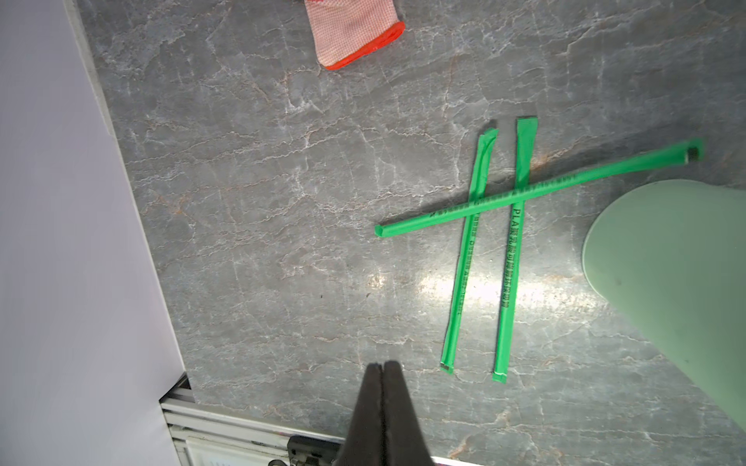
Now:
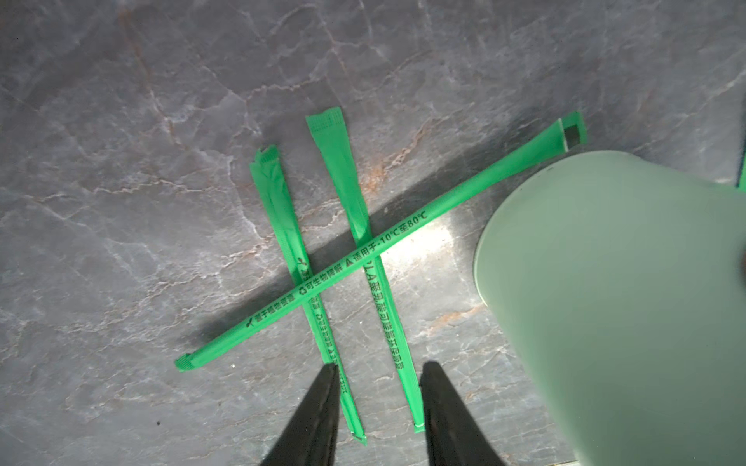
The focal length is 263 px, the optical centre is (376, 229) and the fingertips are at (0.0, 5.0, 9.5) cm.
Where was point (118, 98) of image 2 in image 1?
[430, 89]
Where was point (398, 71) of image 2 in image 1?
[576, 106]
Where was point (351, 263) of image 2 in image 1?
[509, 196]
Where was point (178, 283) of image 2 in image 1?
[397, 195]
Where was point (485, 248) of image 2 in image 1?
[597, 226]
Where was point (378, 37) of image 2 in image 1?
[570, 88]
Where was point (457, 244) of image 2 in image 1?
[577, 220]
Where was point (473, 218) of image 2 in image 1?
[594, 204]
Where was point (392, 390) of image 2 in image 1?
[489, 331]
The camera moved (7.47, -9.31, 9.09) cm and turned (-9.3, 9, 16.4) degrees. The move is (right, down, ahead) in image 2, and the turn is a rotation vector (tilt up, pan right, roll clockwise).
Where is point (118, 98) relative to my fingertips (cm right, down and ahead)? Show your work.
Match in image 1: (430, 89)
Lens distortion: small
With the camera's turn undone = (430, 89) rotated by (9.3, -9, -16.4) degrees = (340, 26)
Parallax in x = 340 - 118 = 222 px
Pixels from centre = 340 - 376 = -36 px
Depth = (focal length · move right - pixels from centre · move ahead) / parallax = (263 · 7.47 - (-36) · 9.09) / 222 = (1964.61 - (-327.24)) / 222 = 2291.85 / 222 = 10.3 cm
Right of the camera ≈ -10.1 cm
Down from the camera ≈ -4.8 cm
Offset = (right, down, depth) - fingertips = (-10.1, -4.8, 10.3) - (0.0, 5.0, 9.5) = (-10.1, -9.8, 0.8) cm
Would the fingertips close on that exact spot? no
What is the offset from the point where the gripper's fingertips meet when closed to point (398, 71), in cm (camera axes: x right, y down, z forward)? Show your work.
Match in image 1: (576, 106)
Lens distortion: small
With the camera's turn undone = (576, 106) rotated by (9.3, -9, -16.4) degrees = (487, 16)
Parallax in x = 487 - 398 = 89 px
Pixels from centre = 487 - 376 = 111 px
Depth = (focal length · move right - pixels from centre · move ahead) / parallax = (263 · 7.47 - 111 · 9.09) / 89 = (1964.61 - 1008.99) / 89 = 955.62 / 89 = 10.7 cm
Right of the camera ≈ 0.9 cm
Down from the camera ≈ -6.0 cm
Offset = (right, down, depth) - fingertips = (0.9, -6.0, 10.7) - (0.0, 5.0, 9.5) = (0.9, -11.0, 1.2) cm
Would the fingertips close on that exact spot? no
